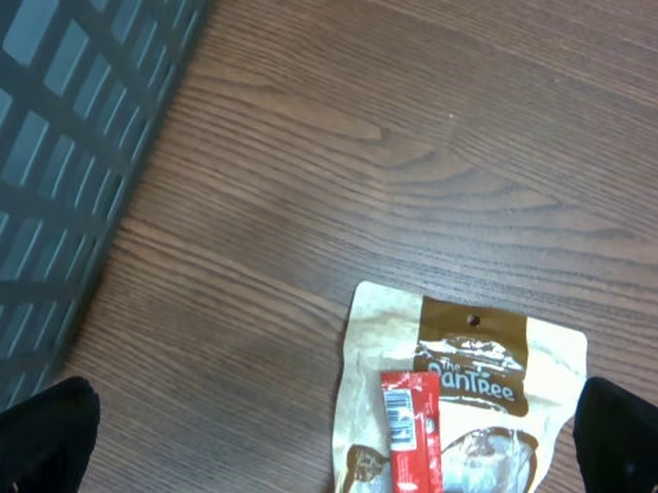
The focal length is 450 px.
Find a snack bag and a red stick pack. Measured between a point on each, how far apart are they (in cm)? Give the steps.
Snack bag: pixel (504, 358), depth ≈ 27.7 cm
Red stick pack: pixel (412, 388), depth ≈ 26.0 cm
Difference in the image plane ≈ 6.1 cm
Depth difference = 27.7 - 26.0 = 1.7 cm
Distance = √(difference in the image plane² + depth difference²) = √(6.1² + 1.7²) = 6.3 cm
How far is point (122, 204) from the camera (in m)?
0.28
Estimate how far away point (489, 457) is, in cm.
26.5
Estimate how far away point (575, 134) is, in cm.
31.5
